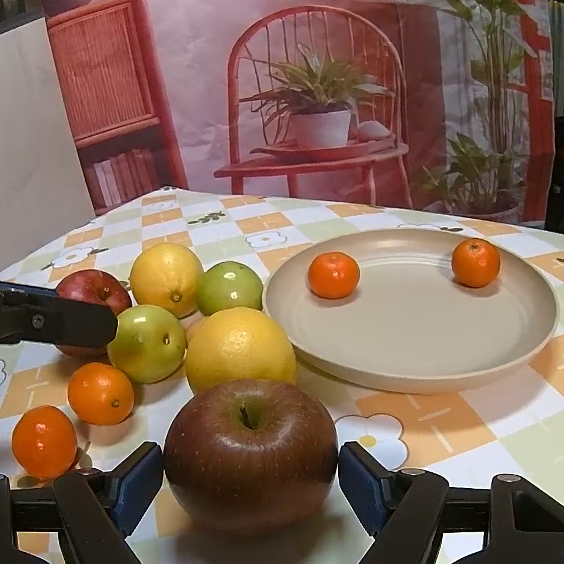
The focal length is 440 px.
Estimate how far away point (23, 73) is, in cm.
91.7
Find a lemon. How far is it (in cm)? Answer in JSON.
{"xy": [240, 341], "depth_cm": 20.7}
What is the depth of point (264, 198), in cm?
56.2
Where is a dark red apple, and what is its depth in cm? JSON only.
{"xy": [93, 286], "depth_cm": 28.3}
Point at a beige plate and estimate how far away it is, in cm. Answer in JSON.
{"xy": [410, 331], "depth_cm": 26.9}
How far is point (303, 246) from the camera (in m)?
0.411
